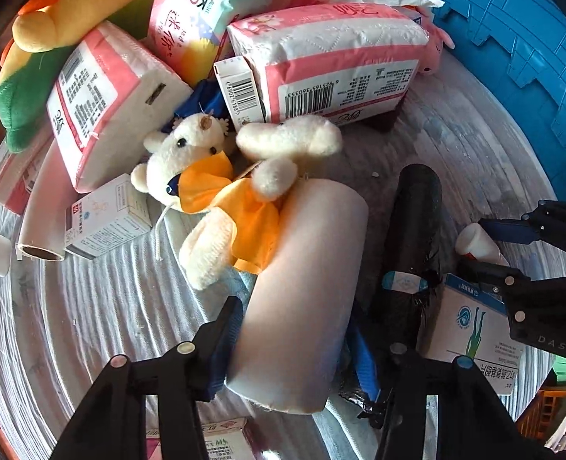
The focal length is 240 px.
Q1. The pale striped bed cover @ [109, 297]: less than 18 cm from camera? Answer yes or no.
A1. yes

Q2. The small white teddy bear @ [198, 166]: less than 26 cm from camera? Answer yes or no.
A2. yes

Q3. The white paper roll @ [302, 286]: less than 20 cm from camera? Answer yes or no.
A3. yes

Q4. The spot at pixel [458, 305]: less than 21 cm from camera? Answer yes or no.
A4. yes

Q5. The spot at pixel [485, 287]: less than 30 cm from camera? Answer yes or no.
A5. yes

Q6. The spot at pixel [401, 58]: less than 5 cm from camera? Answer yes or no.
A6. no

